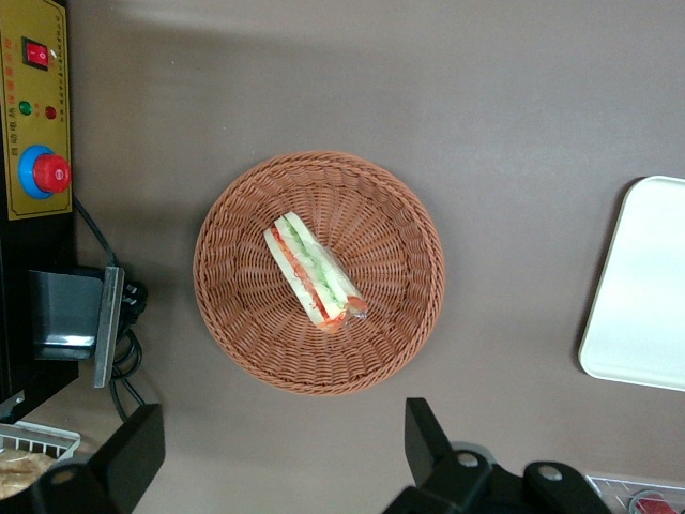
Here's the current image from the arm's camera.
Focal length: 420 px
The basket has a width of 11.5 inches.
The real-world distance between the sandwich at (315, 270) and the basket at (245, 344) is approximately 6.1 inches.
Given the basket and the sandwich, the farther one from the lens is the basket.
